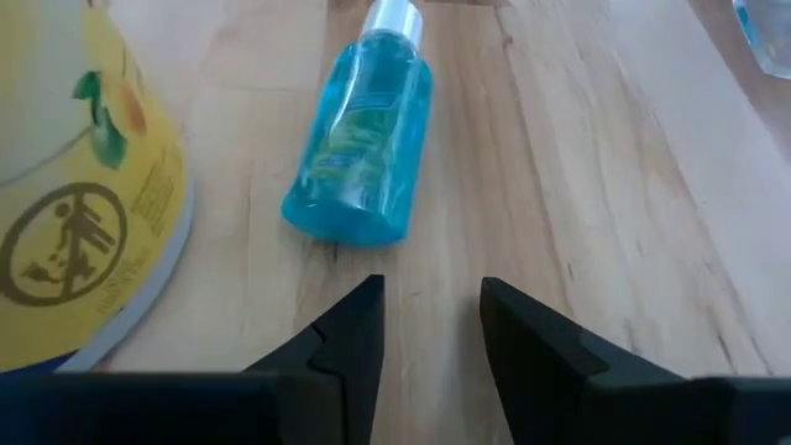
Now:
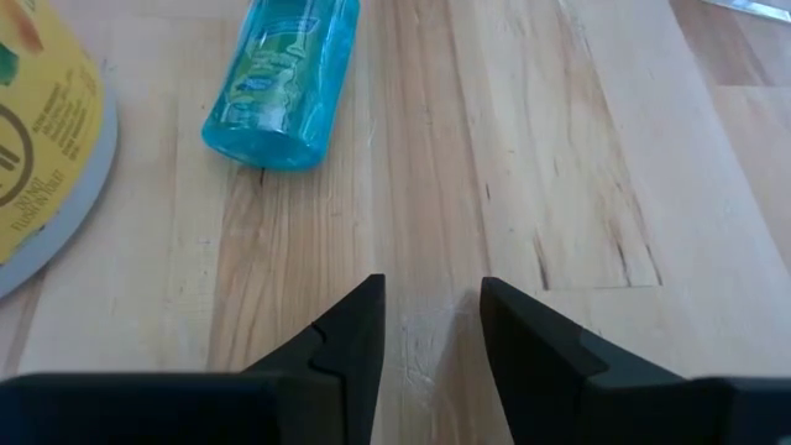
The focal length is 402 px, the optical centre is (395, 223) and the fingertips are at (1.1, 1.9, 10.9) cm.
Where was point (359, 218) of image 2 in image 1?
[438, 298]
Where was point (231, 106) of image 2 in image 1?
[312, 181]
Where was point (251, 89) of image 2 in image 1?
[333, 164]
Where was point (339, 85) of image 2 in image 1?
[417, 160]
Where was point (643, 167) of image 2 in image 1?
[732, 246]
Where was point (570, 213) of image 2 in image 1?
[660, 295]
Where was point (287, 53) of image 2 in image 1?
[368, 129]
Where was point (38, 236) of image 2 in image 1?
[117, 317]
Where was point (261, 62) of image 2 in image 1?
[342, 137]
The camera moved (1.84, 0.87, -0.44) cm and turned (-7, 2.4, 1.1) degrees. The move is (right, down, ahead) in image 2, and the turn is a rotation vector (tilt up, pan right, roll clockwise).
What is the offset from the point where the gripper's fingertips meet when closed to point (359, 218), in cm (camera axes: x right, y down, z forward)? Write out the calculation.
In image 1: (438, 298)
Lens distortion: small
Corrected for the turn = (438, 298) rotated by (7, -2.4, -1.1) degrees = (421, 247)
Disparity in x = 421 - 359 = 62 px
Pixels from centre = 421 - 395 = 26 px
Depth = (focal length × move right - pixels from centre × move ahead) / disparity = (402 × 1.84 - 26 × (-0.44)) / 62 = (739.68 - (-11.44)) / 62 = 751.12 / 62 = 12.1 cm
Right of the camera = (x - centre x) × depth / focal length = (359 - 395) × 12.1 / 402 = -1.1 cm
Down from the camera = (y - centre y) × depth / focal length = (218 - 223) × 12.1 / 402 = -0.2 cm
Offset = (right, down, depth) - fingertips = (-1.1, -0.2, 12.1) - (1.1, 1.9, 10.9) = (-2.2, -2.1, 1.2) cm
Between the fingers? no
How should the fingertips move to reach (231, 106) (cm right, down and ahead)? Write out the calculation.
In image 1: (312, 181)
Lens distortion: small
Corrected for the turn = (312, 181) rotated by (7, -2.4, -1.1) degrees = (291, 132)
Disparity in x = 291 - 231 = 60 px
Pixels from centre = 291 - 395 = -104 px
Depth = (focal length × move right - pixels from centre × move ahead) / disparity = (402 × 1.84 - (-104) × (-0.44)) / 60 = (739.68 - 45.76) / 60 = 693.92 / 60 = 11.6 cm
Right of the camera = (x - centre x) × depth / focal length = (231 - 395) × 11.6 / 402 = -4.7 cm
Down from the camera = (y - centre y) × depth / focal length = (106 - 223) × 11.6 / 402 = -3.4 cm
Offset = (right, down, depth) - fingertips = (-4.7, -3.4, 11.6) - (1.1, 1.9, 10.9) = (-5.8, -5.3, 0.7) cm
Between the fingers? no
